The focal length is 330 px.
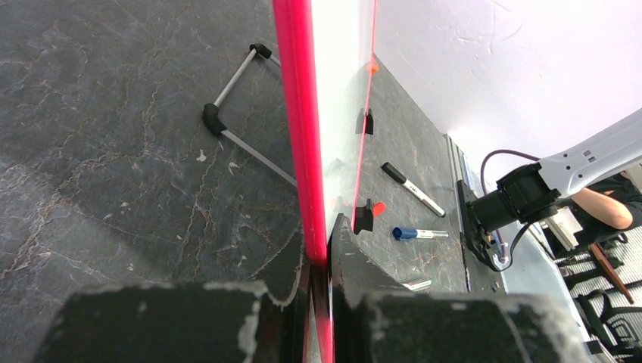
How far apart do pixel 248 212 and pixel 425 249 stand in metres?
0.257

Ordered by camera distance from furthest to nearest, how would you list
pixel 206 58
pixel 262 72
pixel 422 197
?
pixel 422 197 → pixel 262 72 → pixel 206 58

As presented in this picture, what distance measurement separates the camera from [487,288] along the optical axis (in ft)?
1.616

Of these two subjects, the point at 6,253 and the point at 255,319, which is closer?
the point at 255,319

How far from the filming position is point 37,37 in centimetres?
18.4

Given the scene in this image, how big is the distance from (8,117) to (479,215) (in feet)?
1.992

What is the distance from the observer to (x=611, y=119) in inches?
29.15

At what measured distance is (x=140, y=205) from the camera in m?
0.178

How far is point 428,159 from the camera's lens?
2.012 ft

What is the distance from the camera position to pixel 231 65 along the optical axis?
306 mm

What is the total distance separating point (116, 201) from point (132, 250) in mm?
28

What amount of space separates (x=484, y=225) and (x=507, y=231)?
0.541 feet

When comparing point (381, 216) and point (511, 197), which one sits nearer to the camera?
point (381, 216)

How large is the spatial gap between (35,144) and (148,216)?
60 millimetres

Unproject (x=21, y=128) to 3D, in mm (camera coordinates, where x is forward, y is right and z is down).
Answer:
(156, -146, -26)

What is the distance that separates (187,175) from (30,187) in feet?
0.256

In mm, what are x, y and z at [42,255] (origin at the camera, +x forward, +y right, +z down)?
(138, -121, 30)

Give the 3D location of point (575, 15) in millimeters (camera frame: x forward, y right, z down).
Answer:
(644, 494, -333)

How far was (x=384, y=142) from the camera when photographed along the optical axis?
0.492 metres

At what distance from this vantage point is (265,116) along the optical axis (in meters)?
0.303

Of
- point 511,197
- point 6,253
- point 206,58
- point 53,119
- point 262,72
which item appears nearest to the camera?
point 6,253

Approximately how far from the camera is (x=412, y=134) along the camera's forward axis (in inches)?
24.46

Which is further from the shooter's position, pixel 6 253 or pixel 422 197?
pixel 422 197
